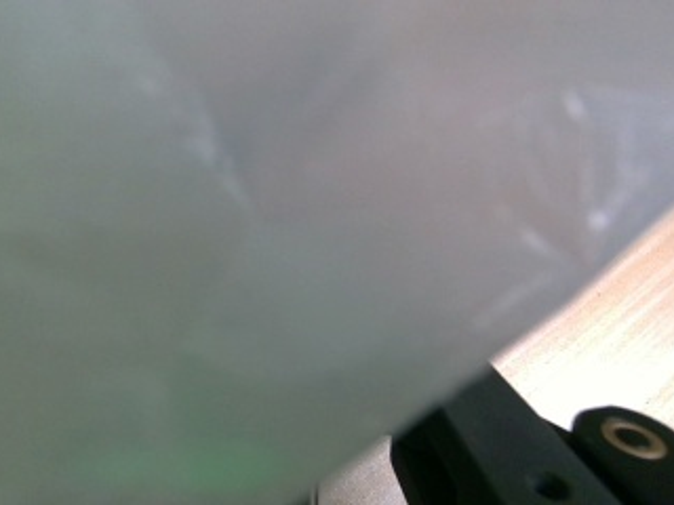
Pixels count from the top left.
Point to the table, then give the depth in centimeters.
(653,306), 15.7 cm

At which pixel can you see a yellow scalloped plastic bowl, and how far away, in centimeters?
not in this picture

